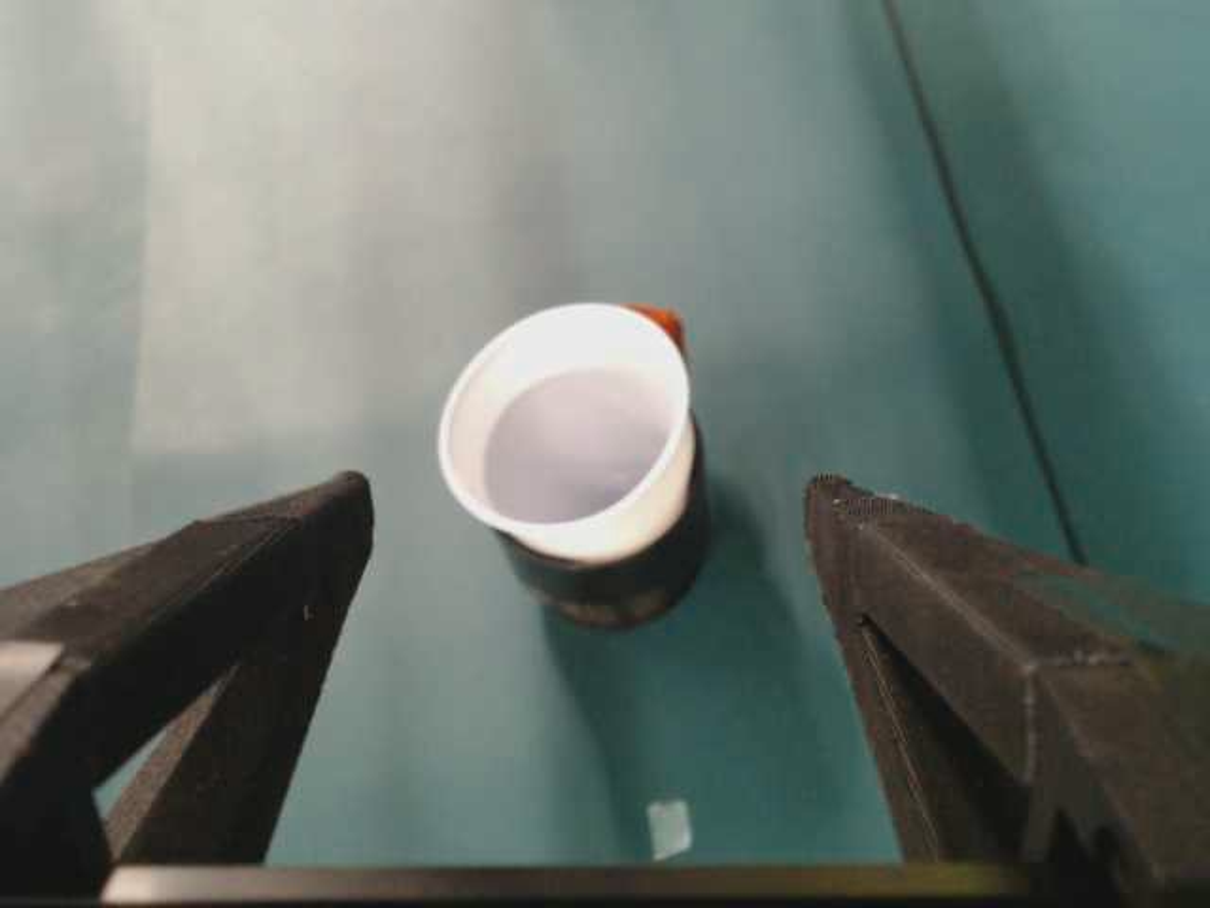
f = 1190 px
To grasp the cup, what opening width is needed, in inches?
Answer:
2.7 inches.
Find the depth of the cup. Use inches.
Answer:
15.6 inches.
Okay, and how long is the cup, in inches?
Answer:
3.8 inches.
